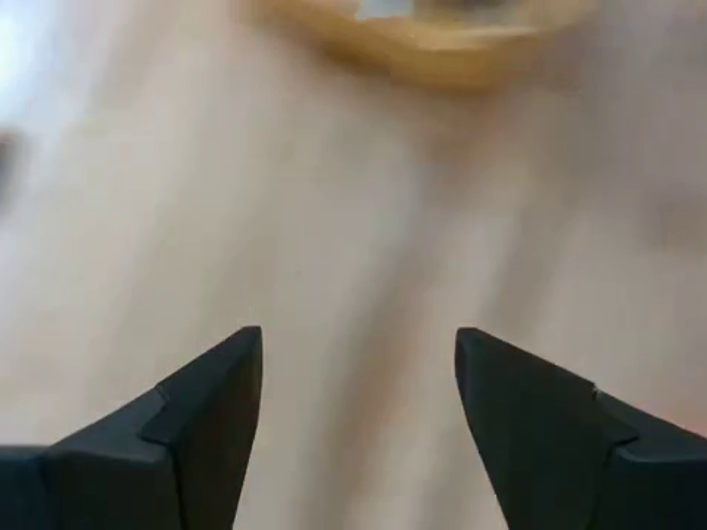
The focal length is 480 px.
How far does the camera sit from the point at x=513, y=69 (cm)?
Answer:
29.7 cm
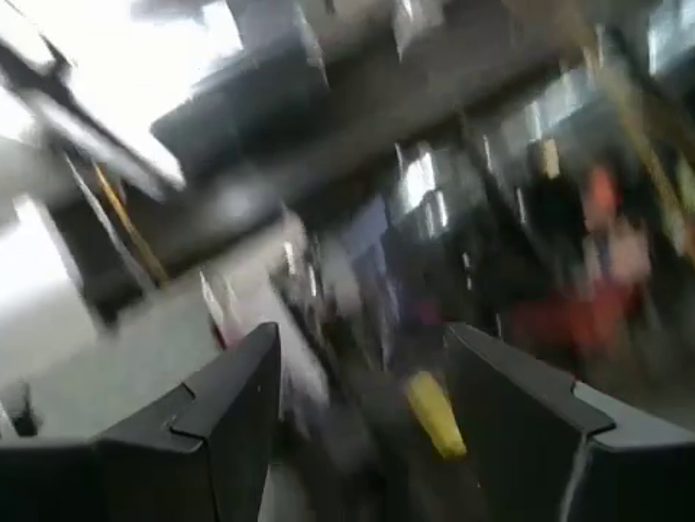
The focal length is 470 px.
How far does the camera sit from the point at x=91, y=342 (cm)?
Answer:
220.5 cm
